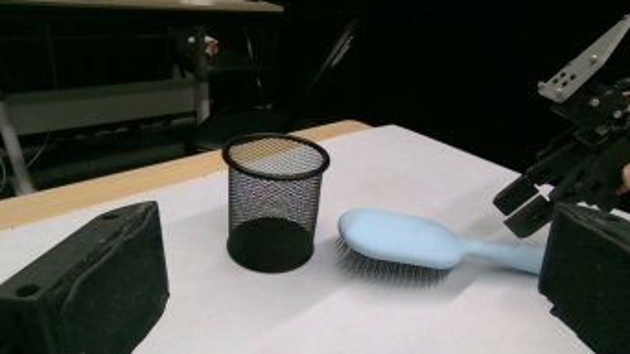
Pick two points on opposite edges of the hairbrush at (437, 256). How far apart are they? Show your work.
Physical span ≈ 5.4 cm
Endpoints: (433, 283), (443, 226)
Span in the image = √((443 - 433)² + (283 - 226)²) = 58 px
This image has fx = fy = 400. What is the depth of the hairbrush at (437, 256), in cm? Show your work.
Distance = focal length × physical span / span in the image = 400 × 5.4 / 58 = 37.2 cm
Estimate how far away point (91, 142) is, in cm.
195.9
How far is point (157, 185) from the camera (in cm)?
50.3
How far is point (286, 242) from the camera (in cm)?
34.5
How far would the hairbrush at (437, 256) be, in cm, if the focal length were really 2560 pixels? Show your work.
Distance = focal length × physical span / span in the image = 2560 × 5.4 / 58 = 238.3 cm
